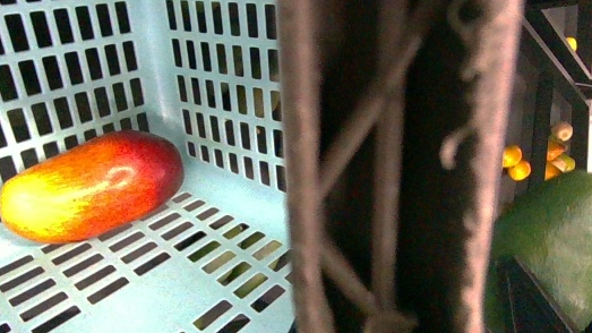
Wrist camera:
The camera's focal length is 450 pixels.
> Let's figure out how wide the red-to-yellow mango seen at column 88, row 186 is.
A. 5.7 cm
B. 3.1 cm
A.
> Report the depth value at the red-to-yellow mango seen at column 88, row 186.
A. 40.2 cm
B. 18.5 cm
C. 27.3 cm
C.
